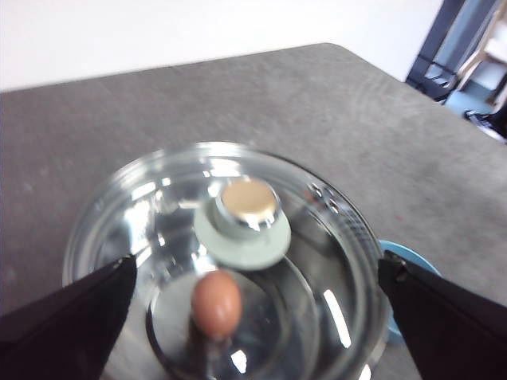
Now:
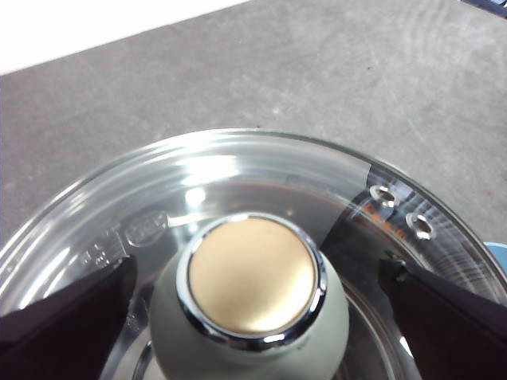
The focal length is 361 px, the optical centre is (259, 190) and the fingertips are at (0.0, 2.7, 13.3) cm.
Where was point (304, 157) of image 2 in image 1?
[272, 167]
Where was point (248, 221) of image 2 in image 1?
[247, 182]
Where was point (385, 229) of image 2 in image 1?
[315, 212]
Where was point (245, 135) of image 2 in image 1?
[238, 149]
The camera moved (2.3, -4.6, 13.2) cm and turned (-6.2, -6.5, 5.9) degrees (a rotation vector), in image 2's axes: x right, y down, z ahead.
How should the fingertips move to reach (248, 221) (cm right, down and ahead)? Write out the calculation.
Same point in image 1: (247, 182)
Lens distortion: small
Corrected for the turn = (247, 182) rotated by (6.2, 6.5, -5.9) degrees = (285, 142)
Disparity in y = 142 − 221 = -79 px
Pixels from centre = 142 − 190 = -48 px
Depth = (focal length × move down − pixels from centre × move ahead) ÷ disparity = (361 × (-4.6) − (-48) × 13.2) ÷ (-79) = (-1660.6 − (-633.6)) ÷ (-79) = -1027 ÷ (-79) = 13.0 cm
Right of the camera = (x − centre x) × depth ÷ focal length = (248 − 259) × 13.0 ÷ 361 = -0.4 cm
Down from the camera = (y − centre y) × depth ÷ focal length = (221 − 190) × 13.0 ÷ 361 = 1.1 cm
Offset = (right, down, depth) − fingertips = (-0.4, 1.1, 13.0) − (0.0, 2.7, 13.3) = (-0.4, -1.6, -0.3) cm
Is that point where the fingertips would close? maybe
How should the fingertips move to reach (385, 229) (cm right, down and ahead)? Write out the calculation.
Same point in image 1: (315, 212)
Lens distortion: small
Corrected for the turn = (315, 212) rotated by (6.2, 6.5, -5.9) degrees = (358, 165)
Disparity in y = 165 − 229 = -64 px
Pixels from centre = 165 − 190 = -25 px
Depth = (focal length × move down − pixels from centre × move ahead) ÷ disparity = (361 × (-4.6) − (-25) × 13.2) ÷ (-64) = (-1660.6 − (-330)) ÷ (-64) = -1330.6 ÷ (-64) = 20.8 cm
Right of the camera = (x − centre x) × depth ÷ focal length = (385 − 259) × 20.8 ÷ 361 = 7.3 cm
Down from the camera = (y − centre y) × depth ÷ focal length = (229 − 190) × 20.8 ÷ 361 = 2.2 cm
Offset = (right, down, depth) − fingertips = (7.3, 2.2, 20.8) − (0.0, 2.7, 13.3) = (7.3, -0.5, 7.5) cm
Is that point where the fingertips would close? no
